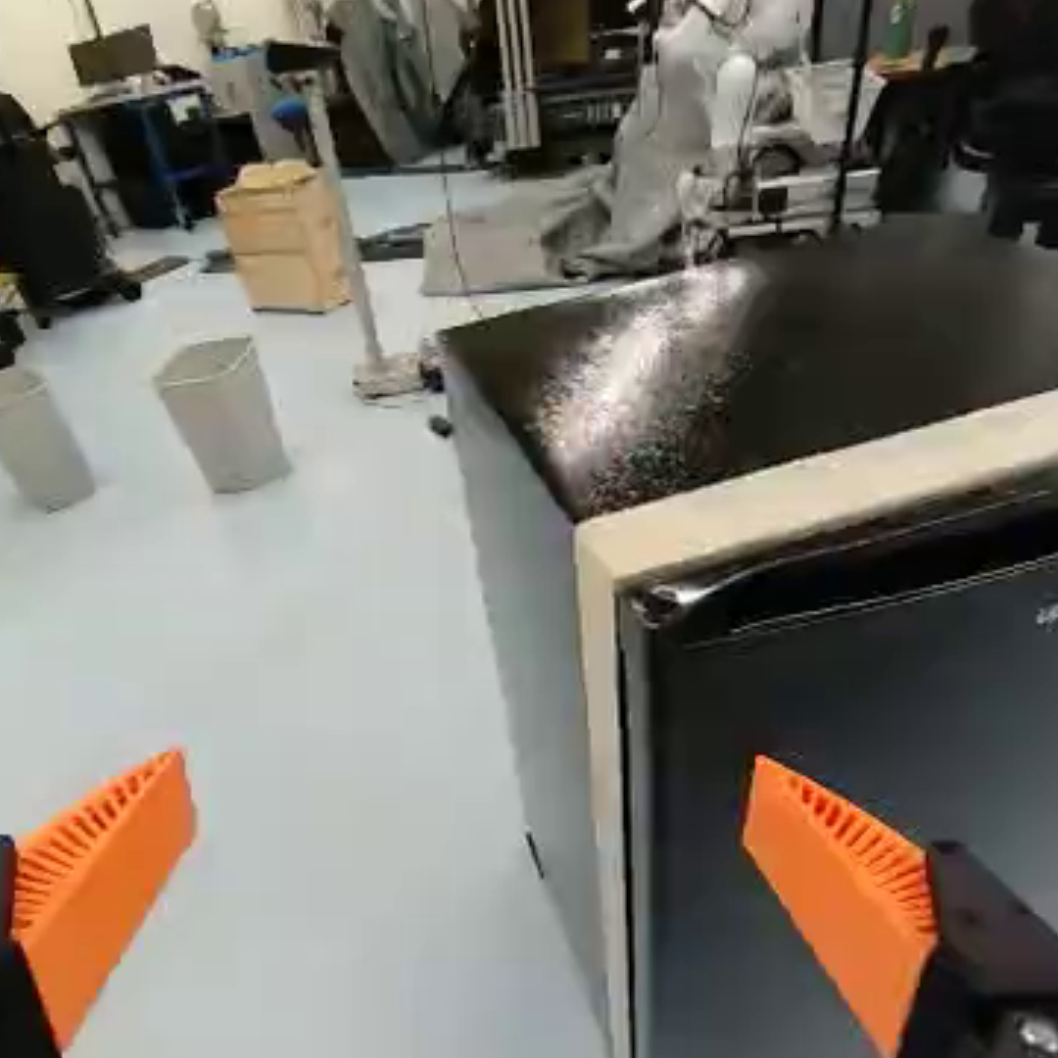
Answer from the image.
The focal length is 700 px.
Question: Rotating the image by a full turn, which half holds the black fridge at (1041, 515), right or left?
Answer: Right.

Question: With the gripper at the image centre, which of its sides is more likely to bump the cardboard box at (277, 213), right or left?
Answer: Left.

